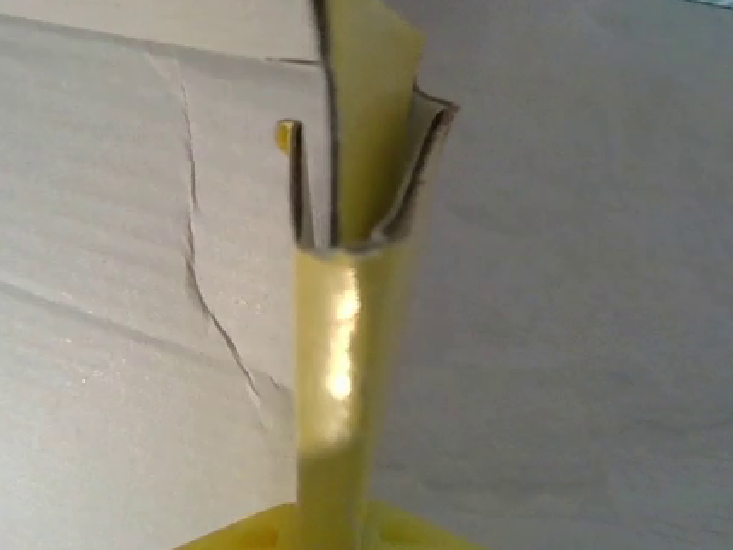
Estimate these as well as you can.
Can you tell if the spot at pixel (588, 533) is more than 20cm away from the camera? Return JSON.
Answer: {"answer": true}
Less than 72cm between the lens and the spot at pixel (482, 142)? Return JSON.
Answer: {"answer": true}
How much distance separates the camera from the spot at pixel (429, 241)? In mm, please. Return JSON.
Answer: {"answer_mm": 396}
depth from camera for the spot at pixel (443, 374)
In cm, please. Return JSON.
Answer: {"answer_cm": 37.0}
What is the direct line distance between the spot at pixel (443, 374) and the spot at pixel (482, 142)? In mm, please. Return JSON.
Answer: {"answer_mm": 146}
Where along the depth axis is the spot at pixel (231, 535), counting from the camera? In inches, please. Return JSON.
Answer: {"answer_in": 3.1}
